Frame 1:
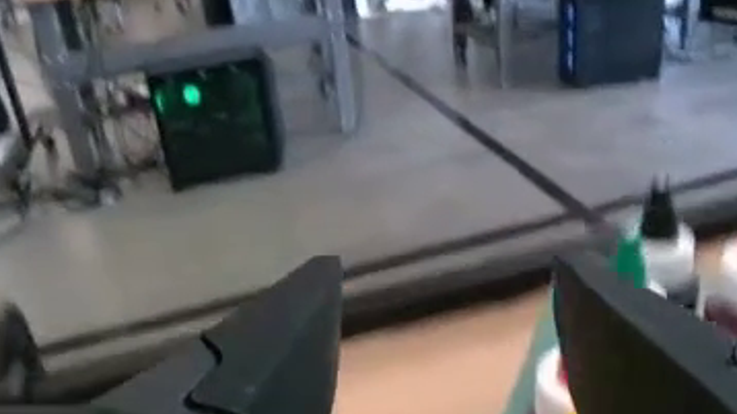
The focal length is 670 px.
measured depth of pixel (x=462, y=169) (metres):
2.57
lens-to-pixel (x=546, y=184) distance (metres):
2.38
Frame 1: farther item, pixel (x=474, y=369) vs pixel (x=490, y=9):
pixel (x=490, y=9)
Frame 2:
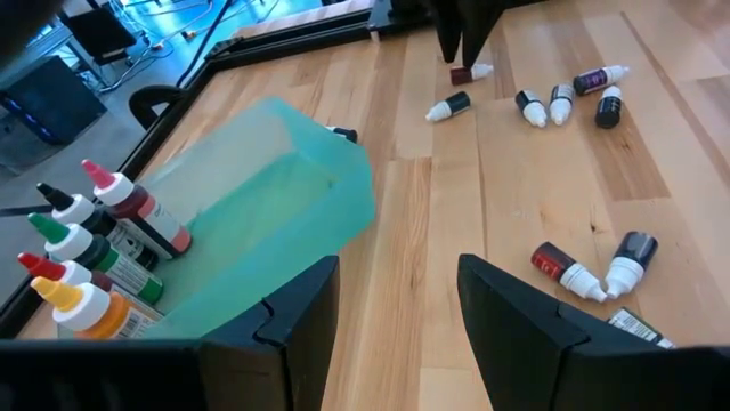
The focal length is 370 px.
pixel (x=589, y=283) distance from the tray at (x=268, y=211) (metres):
0.29
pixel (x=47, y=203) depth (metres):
2.25
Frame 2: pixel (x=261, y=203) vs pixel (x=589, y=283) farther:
pixel (x=261, y=203)
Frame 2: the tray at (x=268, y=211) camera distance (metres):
0.38
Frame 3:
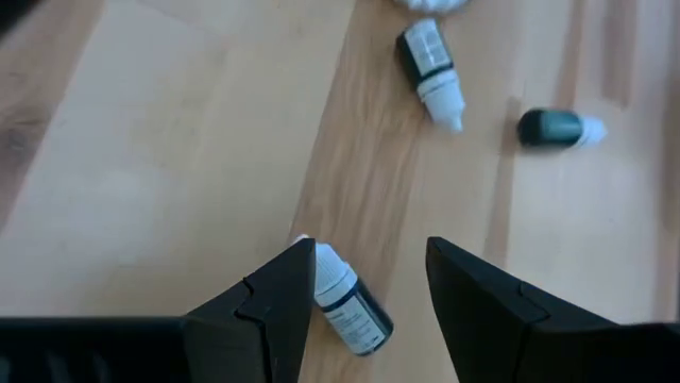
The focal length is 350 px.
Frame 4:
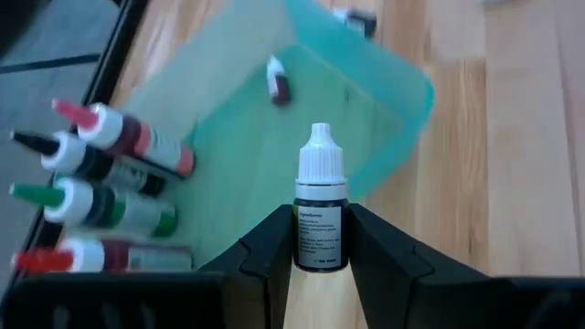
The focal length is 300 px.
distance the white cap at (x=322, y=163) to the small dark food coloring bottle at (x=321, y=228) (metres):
0.02
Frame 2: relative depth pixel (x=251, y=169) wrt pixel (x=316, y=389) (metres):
0.35
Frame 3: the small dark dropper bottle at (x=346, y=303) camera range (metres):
0.12
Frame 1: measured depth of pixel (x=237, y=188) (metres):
2.66
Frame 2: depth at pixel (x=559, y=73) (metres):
0.40
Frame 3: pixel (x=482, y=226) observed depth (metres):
0.16
